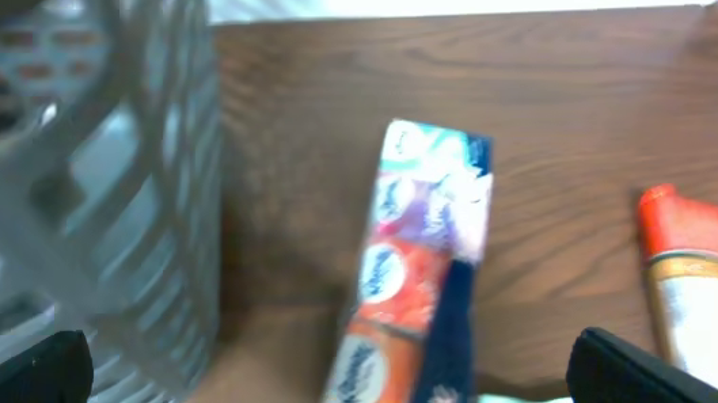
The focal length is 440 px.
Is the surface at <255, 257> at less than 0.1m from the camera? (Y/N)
N

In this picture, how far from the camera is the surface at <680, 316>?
about 0.282m

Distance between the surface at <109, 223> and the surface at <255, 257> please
about 0.224m

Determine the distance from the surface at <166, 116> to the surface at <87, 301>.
about 0.048m

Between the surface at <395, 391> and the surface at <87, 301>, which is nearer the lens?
the surface at <87, 301>

